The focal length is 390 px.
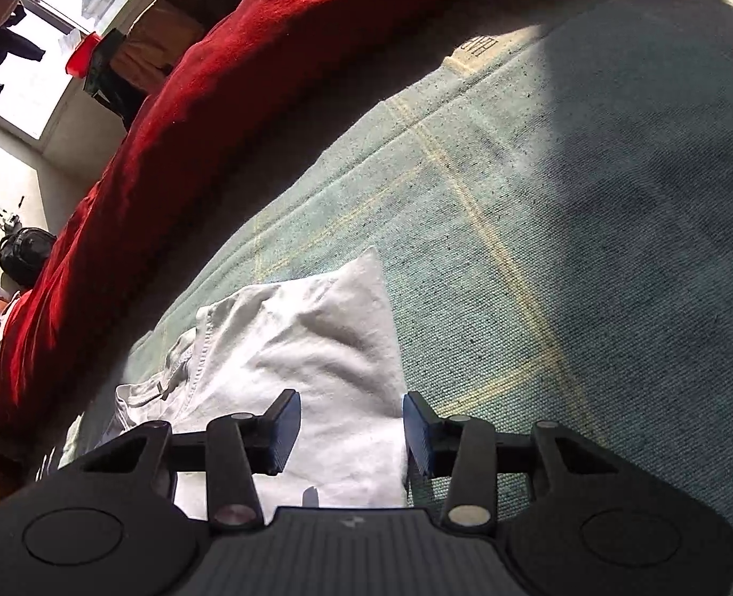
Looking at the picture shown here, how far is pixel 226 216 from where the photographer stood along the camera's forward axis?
394 mm

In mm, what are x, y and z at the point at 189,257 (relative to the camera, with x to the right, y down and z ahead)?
(-199, -46, 417)

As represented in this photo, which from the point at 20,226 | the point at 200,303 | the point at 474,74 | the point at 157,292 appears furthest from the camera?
the point at 20,226

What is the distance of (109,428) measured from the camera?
385 mm

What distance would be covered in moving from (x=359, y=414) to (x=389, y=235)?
0.104 m

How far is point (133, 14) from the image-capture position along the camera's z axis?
1393 millimetres

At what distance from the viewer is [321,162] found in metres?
0.320

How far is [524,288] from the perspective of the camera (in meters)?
0.162

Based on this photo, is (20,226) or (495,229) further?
(20,226)

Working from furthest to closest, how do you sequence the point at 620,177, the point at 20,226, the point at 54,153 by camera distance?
the point at 54,153 > the point at 20,226 > the point at 620,177

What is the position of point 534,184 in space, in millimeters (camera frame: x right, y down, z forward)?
(84, -57, 180)

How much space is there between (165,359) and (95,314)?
28.1 cm

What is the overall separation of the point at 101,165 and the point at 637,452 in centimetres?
270.4

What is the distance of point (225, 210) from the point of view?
1.324 feet

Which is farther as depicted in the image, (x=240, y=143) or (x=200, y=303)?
(x=240, y=143)

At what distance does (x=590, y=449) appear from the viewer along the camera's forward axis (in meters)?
0.072

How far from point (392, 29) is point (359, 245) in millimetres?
264

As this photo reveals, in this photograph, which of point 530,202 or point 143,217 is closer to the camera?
point 530,202

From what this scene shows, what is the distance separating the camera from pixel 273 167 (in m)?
0.373

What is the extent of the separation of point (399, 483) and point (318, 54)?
37.9 centimetres

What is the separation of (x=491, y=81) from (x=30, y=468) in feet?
4.565

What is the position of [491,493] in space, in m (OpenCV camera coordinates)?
(0.022, 0.034, 0.061)

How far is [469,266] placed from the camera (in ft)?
0.607
